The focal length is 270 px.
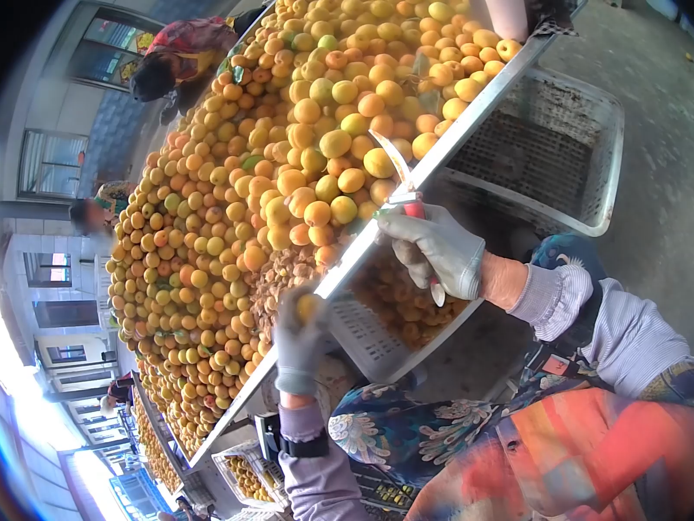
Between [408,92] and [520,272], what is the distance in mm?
329

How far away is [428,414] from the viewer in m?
0.40

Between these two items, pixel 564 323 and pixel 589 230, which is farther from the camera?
pixel 589 230

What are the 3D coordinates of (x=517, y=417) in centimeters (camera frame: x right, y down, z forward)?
(20.4, 19.2, 23.3)

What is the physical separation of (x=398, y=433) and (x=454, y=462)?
0.15m

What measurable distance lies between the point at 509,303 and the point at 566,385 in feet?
0.65

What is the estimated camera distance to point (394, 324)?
2.565ft

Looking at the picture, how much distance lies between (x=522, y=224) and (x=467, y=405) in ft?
1.72

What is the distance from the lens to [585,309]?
173 mm

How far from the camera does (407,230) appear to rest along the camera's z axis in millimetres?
239

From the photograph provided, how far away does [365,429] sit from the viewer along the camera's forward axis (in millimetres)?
375

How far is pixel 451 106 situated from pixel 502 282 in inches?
11.03

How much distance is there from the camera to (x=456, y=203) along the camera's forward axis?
75.5 cm

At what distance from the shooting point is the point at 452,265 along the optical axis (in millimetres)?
225

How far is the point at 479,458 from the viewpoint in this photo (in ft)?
0.71

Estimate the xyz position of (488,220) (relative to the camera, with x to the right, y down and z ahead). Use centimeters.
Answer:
(43.2, -12.7, 73.1)

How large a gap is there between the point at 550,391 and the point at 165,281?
0.82 meters

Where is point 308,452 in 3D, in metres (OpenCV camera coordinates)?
(-0.054, 0.237, 0.266)

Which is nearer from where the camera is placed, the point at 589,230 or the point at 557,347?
the point at 557,347

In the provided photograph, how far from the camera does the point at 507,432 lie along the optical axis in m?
0.22
